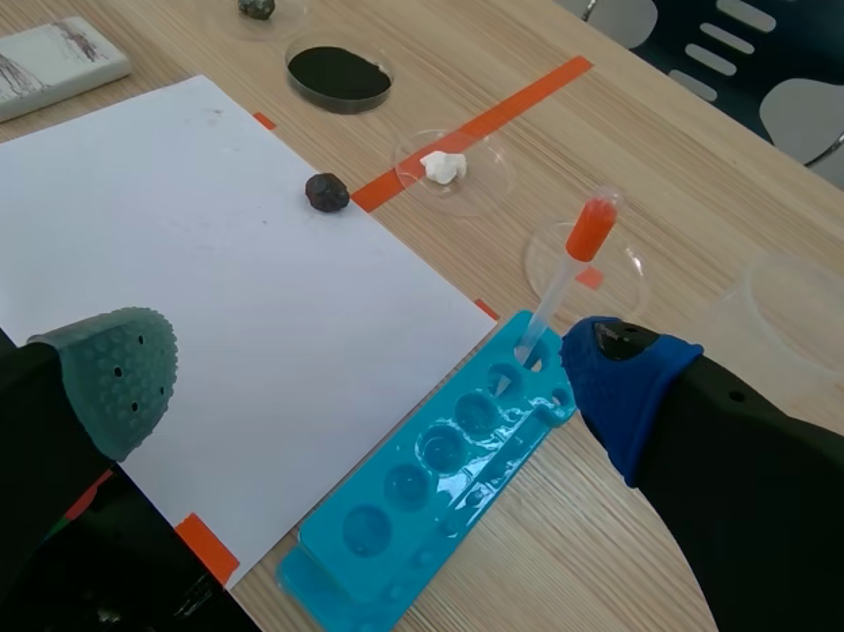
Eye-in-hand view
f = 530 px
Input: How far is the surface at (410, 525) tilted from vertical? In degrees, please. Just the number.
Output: 79
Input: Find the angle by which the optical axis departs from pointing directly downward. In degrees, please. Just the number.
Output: 33
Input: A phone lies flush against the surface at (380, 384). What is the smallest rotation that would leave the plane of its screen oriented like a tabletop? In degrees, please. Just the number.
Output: 1
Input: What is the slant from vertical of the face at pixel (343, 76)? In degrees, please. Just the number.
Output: 89
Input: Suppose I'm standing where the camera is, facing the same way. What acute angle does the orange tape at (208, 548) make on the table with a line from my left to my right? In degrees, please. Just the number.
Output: 41
